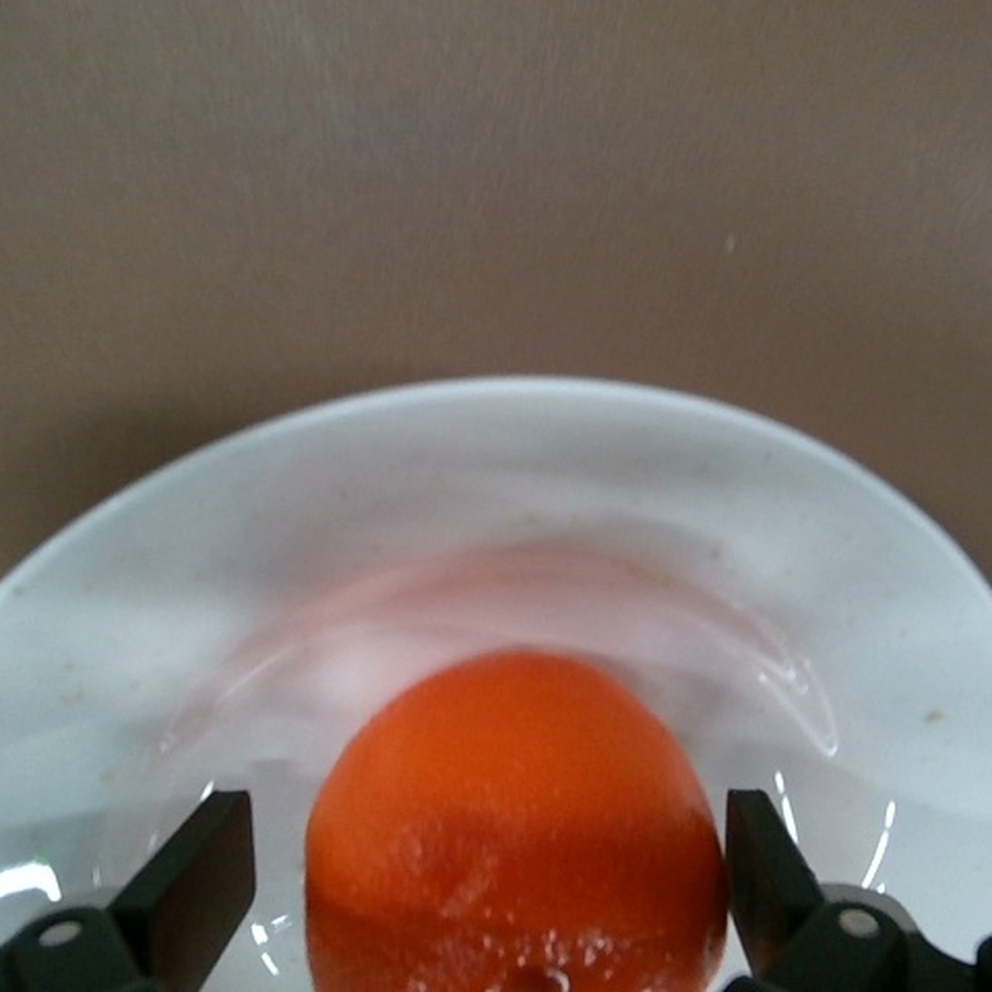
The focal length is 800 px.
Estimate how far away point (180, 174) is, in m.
0.130
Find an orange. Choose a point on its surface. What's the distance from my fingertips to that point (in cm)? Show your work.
Where the fingertips would meet: at (491, 807), depth ≈ 16.4 cm
Orange: at (509, 835), depth ≈ 11.9 cm
Forward = object depth − fingertip depth = 11.9 − 16.4 = -4.5 cm
Right of the fingertips ≈ 0.5 cm
Down from the fingertips ≈ -1.3 cm
Total distance = √(forward² + right² + down²) = √((-4.5)² + 0.5² + (-1.3)²) = 4.7 cm
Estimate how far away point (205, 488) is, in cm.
11.6
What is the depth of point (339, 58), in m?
0.129
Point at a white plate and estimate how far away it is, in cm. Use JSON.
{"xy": [211, 629], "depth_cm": 13.7}
